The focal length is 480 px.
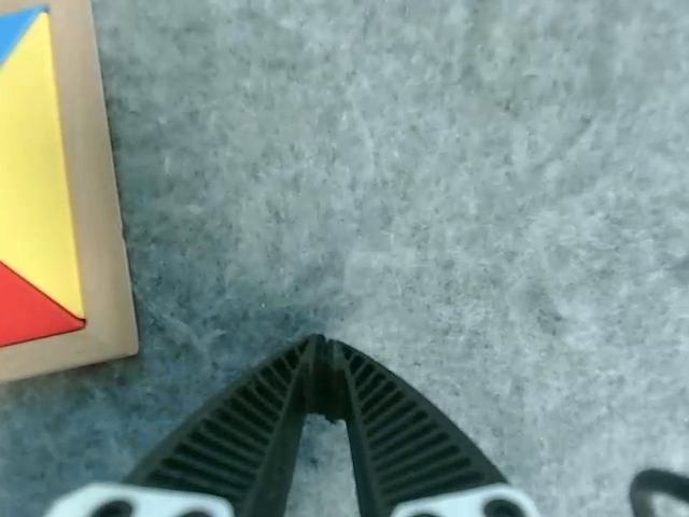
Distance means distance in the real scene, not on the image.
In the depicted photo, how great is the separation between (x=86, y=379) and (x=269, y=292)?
5.9cm

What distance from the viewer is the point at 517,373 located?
12.9 centimetres

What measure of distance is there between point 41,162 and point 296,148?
7.4 cm

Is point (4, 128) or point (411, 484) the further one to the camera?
point (4, 128)

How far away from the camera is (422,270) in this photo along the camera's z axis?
0.444 feet

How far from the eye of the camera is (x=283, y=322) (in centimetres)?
13.7

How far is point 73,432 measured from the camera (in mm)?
139

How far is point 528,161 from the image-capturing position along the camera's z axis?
0.449ft

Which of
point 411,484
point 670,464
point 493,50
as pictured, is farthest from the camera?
point 493,50

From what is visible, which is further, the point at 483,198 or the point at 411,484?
the point at 483,198

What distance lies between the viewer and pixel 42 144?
142 millimetres

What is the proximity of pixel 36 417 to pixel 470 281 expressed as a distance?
0.131m

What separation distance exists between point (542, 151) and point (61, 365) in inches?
5.71

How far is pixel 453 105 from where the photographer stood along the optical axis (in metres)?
0.141

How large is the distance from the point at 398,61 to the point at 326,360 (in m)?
0.089

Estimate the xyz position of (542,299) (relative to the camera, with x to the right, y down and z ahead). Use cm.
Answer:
(5.0, 1.1, 13.1)

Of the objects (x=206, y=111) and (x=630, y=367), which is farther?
(x=206, y=111)

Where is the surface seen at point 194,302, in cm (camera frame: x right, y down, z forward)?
(-4.7, 1.2, 14.0)

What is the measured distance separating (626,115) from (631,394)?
76 millimetres

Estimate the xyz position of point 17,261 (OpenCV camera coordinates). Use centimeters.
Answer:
(-9.5, 0.1, 13.6)

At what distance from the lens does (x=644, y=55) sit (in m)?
0.138

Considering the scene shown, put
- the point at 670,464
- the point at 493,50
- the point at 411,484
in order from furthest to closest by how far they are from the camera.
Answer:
the point at 493,50, the point at 670,464, the point at 411,484

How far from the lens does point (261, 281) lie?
0.457 ft
